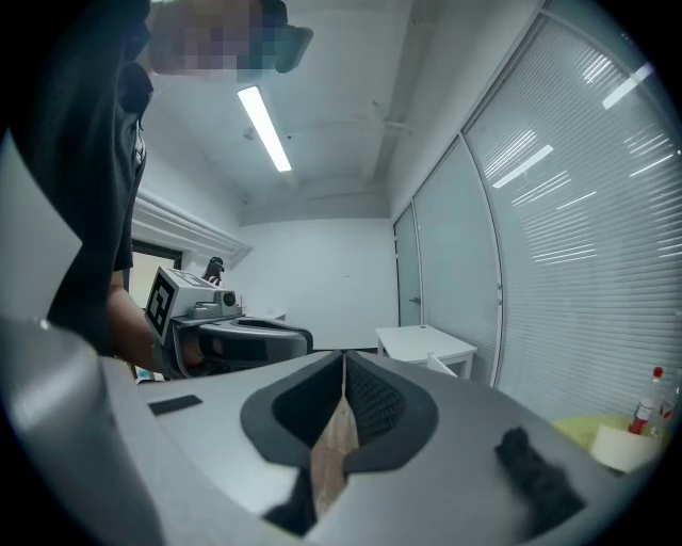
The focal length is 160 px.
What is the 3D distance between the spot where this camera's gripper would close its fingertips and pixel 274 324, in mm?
53

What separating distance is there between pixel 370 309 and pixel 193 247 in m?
3.205

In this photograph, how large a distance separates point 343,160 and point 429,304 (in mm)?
2807

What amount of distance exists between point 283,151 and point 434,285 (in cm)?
244.5

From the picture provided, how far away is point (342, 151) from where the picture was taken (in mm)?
2459

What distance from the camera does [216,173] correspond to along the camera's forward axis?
224.4 cm

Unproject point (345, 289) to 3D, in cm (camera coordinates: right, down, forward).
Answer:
(5.6, 35.9, 293.8)

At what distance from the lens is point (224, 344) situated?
0.091m

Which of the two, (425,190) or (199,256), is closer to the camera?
(425,190)

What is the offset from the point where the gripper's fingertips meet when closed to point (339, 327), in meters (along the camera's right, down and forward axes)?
(-0.055, 1.011, 2.747)

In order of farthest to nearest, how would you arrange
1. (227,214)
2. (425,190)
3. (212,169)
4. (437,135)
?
(227,214) > (212,169) > (425,190) > (437,135)

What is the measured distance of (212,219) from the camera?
2.330 metres

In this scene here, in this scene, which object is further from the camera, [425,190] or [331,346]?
[331,346]

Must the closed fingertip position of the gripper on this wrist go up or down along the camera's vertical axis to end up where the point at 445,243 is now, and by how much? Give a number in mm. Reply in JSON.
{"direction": "up", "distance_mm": 313}

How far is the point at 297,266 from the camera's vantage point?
299.6 centimetres

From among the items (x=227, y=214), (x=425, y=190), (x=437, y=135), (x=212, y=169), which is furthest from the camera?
(x=227, y=214)

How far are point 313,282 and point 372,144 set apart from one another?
2637 mm

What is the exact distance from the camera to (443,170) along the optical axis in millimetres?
1304

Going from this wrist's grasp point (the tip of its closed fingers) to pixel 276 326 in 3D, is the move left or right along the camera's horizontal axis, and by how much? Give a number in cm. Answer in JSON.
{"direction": "left", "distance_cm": 4.8}

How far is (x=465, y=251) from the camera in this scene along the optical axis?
3.767ft

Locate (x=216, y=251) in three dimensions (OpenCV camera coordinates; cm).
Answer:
(-233.7, -35.1, 253.5)

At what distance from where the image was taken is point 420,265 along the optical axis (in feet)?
6.457

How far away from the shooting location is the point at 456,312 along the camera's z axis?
4.095 ft

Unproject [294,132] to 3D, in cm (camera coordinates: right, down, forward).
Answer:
(-73.7, -210.5, 197.1)

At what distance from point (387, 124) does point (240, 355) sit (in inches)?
115.54

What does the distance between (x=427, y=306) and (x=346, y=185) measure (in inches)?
111.54
